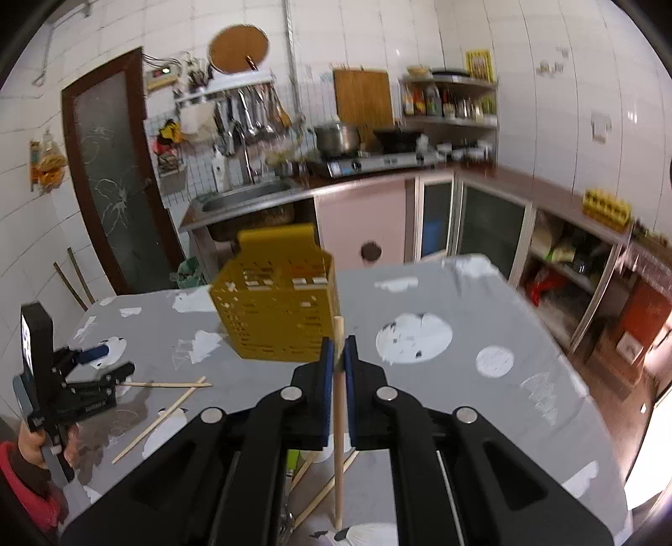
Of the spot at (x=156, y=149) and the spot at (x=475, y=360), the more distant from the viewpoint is the spot at (x=156, y=149).
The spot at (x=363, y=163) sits 119.1 cm from the camera.
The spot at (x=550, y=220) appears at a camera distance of 96.1 cm.
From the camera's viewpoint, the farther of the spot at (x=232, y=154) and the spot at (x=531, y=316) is the spot at (x=232, y=154).
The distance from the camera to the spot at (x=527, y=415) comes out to 21.5 cm.
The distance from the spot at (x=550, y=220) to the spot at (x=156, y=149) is 216.9 cm.
